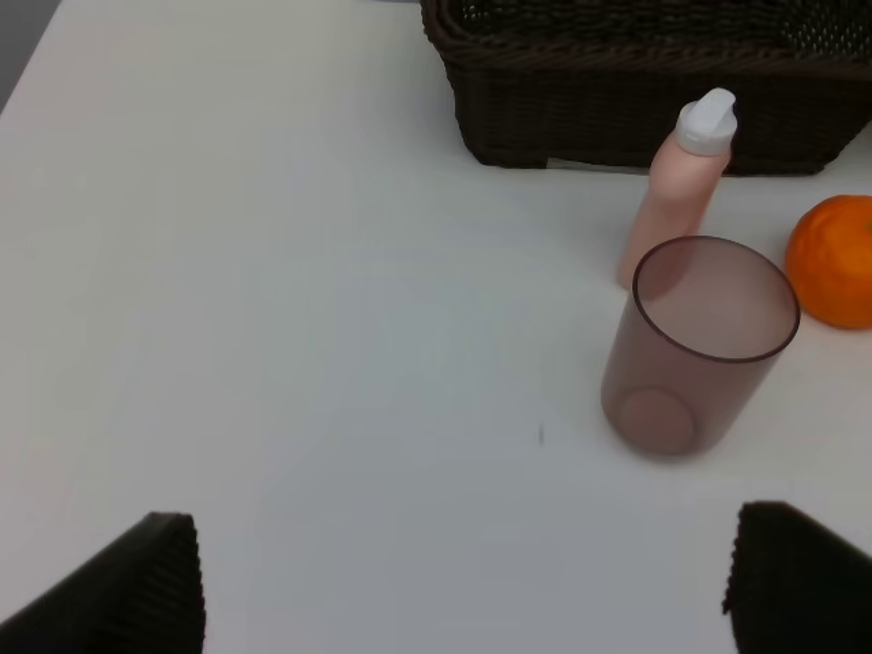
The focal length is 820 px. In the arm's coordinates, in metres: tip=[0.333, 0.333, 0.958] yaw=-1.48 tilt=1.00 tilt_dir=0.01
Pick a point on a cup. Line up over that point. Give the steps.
Cup: at (710, 319)
Spot straight below the gripper: below the picture
Error right in the picture ≈ 0.143 m
Error up in the picture ≈ 0.172 m
Picture right, in the arm's axes = (cos(yaw), sin(yaw)) = (cos(-1.48), sin(-1.48)) = (0.091, -0.996)
Picture up, in the arm's axes = (-sin(yaw), cos(yaw)) = (0.996, 0.091)
Move = error right × picture right + error up × picture up = 0.143 × (0.091, -0.996) + 0.172 × (0.996, 0.091) = (0.184, -0.127) m
New position = tip + move = (0.333, 0.333) + (0.184, -0.127) = (0.517, 0.206) m
Length of the move = √(0.184² + (-0.127)²) = 0.224 m
Lined up already (within 0.02 m)? 0.224 ≥ 0.02, so no
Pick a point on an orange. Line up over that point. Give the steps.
Orange: at (827, 262)
Spot straight below the gripper: below the picture
Error right in the picture ≈ 0.226 m
Error up in the picture ≈ 0.227 m
Picture right, in the arm's axes = (cos(yaw), sin(yaw)) = (cos(-1.48), sin(-1.48)) = (0.091, -0.996)
Picture up, in the arm's axes = (-sin(yaw), cos(yaw)) = (0.996, 0.091)
Move = error right × picture right + error up × picture up = 0.226 × (0.091, -0.996) + 0.227 × (0.996, 0.091) = (0.247, -0.204) m
New position = tip + move = (0.333, 0.333) + (0.247, -0.204) = (0.580, 0.129) m
Length of the move = √(0.247² + (-0.204)²) = 0.320 m
Lined up already (within 0.02 m)? 0.320 ≥ 0.02, so no
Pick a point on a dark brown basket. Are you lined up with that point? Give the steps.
Dark brown basket: at (577, 81)
Spot straight below the gripper: below the picture
Error right in the picture ≈ 0.096 m
Error up in the picture ≈ 0.326 m
Picture right, in the arm's axes = (cos(yaw), sin(yaw)) = (cos(-1.48), sin(-1.48)) = (0.091, -0.996)
Picture up, in the arm's axes = (-sin(yaw), cos(yaw)) = (0.996, 0.091)
Move = error right × picture right + error up × picture up = 0.096 × (0.091, -0.996) + 0.326 × (0.996, 0.091) = (0.333, -0.066) m
New position = tip + move = (0.333, 0.333) + (0.333, -0.066) = (0.666, 0.267) m
Length of the move = √(0.333² + (-0.066)²) = 0.339 m
Lined up (within 0.02 m)? 0.339 ≥ 0.02, so no
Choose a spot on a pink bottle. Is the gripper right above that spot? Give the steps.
Pink bottle: at (691, 160)
Spot straight below the gripper: below the picture
Error right in the picture ≈ 0.139 m
Error up in the picture ≈ 0.249 m
Picture right, in the arm's axes = (cos(yaw), sin(yaw)) = (cos(-1.48), sin(-1.48)) = (0.091, -0.996)
Picture up, in the arm's axes = (-sin(yaw), cos(yaw)) = (0.996, 0.091)
Move = error right × picture right + error up × picture up = 0.139 × (0.091, -0.996) + 0.249 × (0.996, 0.091) = (0.261, -0.116) m
New position = tip + move = (0.333, 0.333) + (0.261, -0.116) = (0.594, 0.217) m
Length of the move = √(0.261² + (-0.116)²) = 0.286 m
Lined up (within 0.02 m)? 0.286 ≥ 0.02, so no
